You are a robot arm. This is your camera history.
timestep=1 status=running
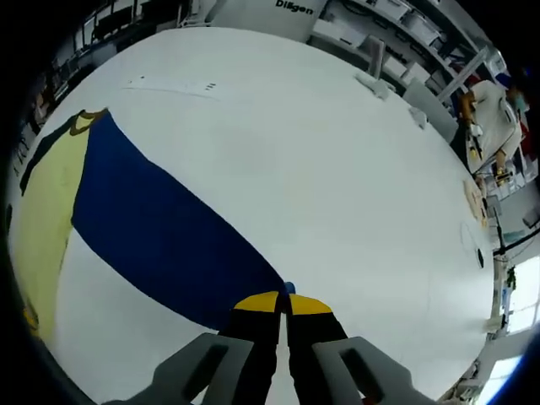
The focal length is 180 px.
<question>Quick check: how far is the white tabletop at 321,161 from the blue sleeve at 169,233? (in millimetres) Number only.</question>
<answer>204</answer>
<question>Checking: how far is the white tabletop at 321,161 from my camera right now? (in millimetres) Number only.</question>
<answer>232</answer>
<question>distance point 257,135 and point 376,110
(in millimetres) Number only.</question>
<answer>363</answer>
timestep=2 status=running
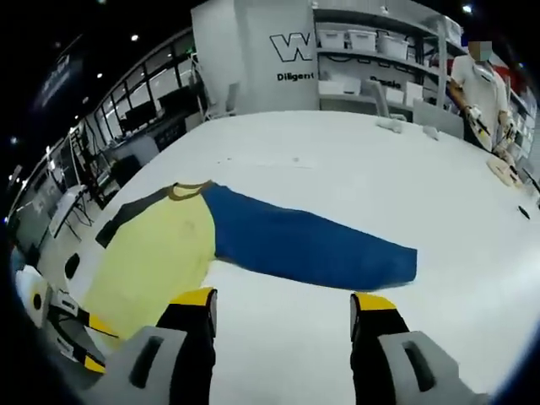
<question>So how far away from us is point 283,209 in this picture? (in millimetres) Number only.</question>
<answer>319</answer>
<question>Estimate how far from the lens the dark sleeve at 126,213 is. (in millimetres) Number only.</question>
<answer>382</answer>
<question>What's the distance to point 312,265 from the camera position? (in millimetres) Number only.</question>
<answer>236</answer>
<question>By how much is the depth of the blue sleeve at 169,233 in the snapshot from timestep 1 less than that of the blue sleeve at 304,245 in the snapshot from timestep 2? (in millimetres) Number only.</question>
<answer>113</answer>
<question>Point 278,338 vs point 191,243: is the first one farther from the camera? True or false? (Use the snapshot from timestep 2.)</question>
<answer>false</answer>
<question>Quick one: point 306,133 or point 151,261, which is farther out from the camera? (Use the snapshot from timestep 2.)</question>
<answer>point 306,133</answer>
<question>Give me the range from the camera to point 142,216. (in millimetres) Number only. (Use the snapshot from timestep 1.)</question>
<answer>144</answer>
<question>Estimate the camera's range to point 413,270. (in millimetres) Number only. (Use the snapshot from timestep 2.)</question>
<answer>192</answer>
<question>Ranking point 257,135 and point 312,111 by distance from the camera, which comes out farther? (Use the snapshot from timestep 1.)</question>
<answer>point 312,111</answer>
